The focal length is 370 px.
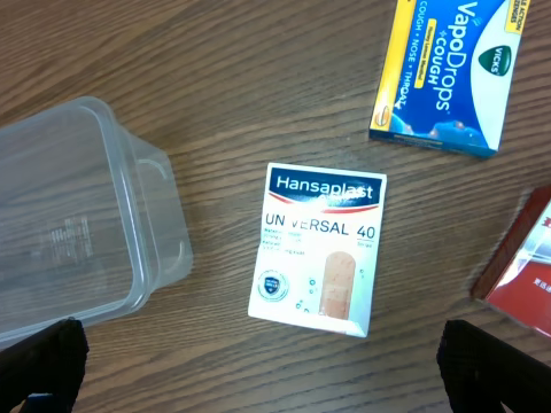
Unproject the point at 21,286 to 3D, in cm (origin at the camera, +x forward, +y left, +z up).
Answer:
(33.1, 23.5, -7.4)

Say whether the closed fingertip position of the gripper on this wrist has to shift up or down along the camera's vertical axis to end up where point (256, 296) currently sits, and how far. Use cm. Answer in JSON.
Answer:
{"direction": "down", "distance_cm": 3.1}

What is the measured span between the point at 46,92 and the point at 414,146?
33.2cm

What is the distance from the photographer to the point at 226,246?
0.975 feet

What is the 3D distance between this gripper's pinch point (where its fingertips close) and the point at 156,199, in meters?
0.188

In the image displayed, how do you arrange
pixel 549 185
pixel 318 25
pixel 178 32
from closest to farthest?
pixel 549 185 < pixel 318 25 < pixel 178 32

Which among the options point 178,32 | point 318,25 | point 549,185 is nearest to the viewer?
point 549,185

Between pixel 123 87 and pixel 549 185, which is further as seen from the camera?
pixel 123 87

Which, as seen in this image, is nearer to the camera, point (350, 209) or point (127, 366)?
point (350, 209)

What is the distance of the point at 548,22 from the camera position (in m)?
0.266

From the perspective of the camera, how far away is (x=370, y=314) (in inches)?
10.08

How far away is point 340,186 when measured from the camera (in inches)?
9.85

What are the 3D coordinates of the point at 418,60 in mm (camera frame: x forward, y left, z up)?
(254, -96, 99)

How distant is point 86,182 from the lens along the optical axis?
325mm

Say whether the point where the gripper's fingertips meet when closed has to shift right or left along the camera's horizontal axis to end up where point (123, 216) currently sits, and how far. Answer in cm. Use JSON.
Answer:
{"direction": "left", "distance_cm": 8.2}

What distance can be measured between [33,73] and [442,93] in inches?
14.20

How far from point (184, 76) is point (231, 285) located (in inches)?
7.11

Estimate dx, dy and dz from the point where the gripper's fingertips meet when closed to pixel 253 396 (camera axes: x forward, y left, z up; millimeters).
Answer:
(191, 12, -112)

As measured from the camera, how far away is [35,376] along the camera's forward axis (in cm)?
7.3

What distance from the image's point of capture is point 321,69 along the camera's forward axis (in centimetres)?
29.4

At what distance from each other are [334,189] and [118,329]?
216mm

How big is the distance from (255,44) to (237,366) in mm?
260

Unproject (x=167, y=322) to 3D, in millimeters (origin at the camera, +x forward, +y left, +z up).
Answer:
(302, 89, -96)

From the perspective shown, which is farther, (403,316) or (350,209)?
(403,316)

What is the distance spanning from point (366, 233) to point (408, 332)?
81 mm

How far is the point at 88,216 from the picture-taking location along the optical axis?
322mm

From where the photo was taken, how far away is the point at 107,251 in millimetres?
317
